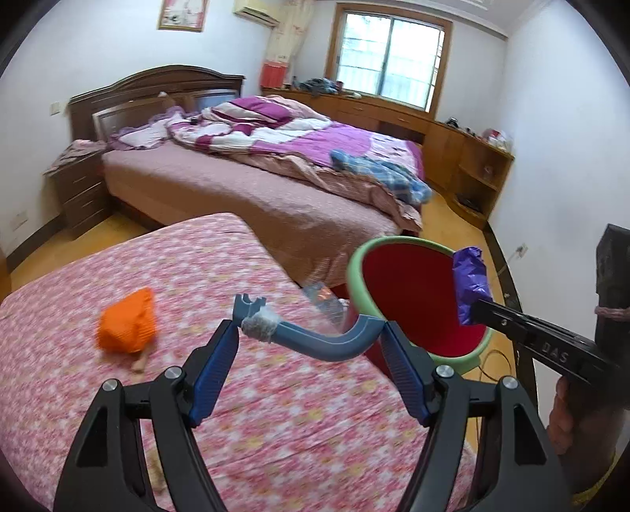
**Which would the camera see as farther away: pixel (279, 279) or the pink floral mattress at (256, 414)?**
pixel (279, 279)

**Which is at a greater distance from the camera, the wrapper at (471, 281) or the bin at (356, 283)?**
the bin

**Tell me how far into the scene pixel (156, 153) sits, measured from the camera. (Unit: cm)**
about 110.0 centimetres

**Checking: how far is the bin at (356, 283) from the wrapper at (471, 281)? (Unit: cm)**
about 14.2 centimetres

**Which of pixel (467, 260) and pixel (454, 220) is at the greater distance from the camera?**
pixel (454, 220)

